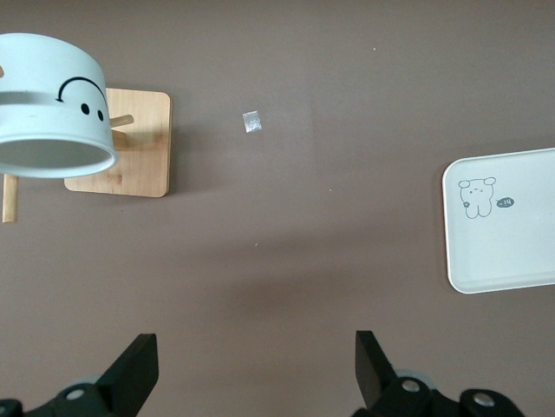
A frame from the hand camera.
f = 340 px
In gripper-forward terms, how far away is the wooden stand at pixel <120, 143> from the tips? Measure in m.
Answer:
0.347
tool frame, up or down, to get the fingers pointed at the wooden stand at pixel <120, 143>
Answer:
up
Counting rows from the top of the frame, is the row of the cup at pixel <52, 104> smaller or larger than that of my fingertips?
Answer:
smaller
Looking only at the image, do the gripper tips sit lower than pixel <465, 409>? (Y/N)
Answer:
N
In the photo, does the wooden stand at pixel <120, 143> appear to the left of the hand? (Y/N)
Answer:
Y
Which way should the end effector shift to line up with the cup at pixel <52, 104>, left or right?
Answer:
left
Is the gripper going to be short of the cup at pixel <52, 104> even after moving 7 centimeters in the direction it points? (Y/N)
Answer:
Y
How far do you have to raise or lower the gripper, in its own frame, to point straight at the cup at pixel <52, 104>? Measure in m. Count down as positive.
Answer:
-0.133
